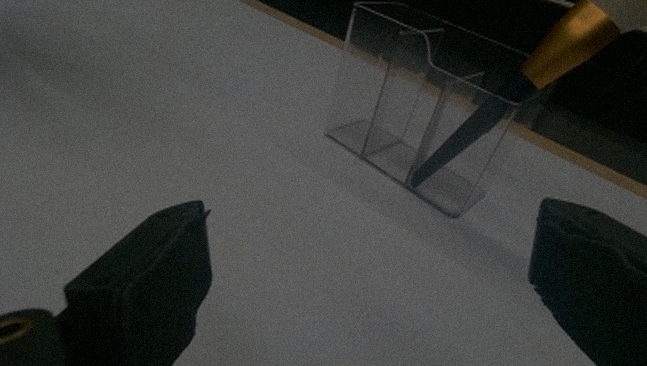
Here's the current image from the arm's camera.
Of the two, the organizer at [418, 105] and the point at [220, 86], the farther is the point at [220, 86].
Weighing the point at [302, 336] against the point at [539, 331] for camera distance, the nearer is the point at [302, 336].
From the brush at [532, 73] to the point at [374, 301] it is 16.0 cm.
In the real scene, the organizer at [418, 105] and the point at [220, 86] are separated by 18.5 cm, point to point.
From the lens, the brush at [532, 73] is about 22.2 cm away.
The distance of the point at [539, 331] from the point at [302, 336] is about 12.5 cm.
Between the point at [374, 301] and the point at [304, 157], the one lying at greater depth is the point at [304, 157].
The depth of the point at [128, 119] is 27.2 cm.
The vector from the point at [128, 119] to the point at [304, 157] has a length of 12.4 cm.
